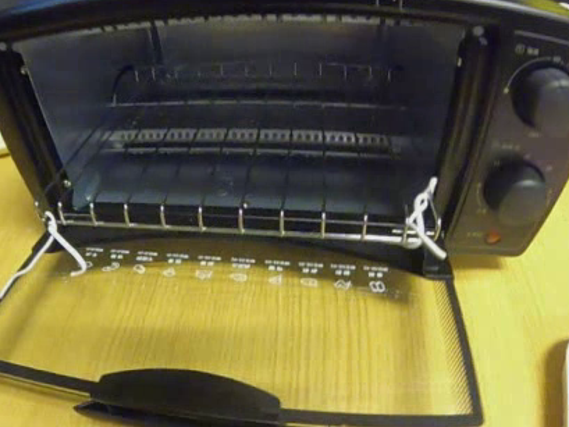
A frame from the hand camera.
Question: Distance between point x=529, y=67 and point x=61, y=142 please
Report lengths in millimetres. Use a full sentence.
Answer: The direct distance between point x=529, y=67 and point x=61, y=142 works out to 280 millimeters.

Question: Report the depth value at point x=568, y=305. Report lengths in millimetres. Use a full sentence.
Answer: The distance from the camera to point x=568, y=305 is 257 millimeters.

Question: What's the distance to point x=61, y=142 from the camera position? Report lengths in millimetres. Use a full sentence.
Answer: Measured from the camera, point x=61, y=142 is 274 millimeters away.

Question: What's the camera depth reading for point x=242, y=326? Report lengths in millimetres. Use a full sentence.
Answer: The estimated depth of point x=242, y=326 from the camera is 243 millimeters.

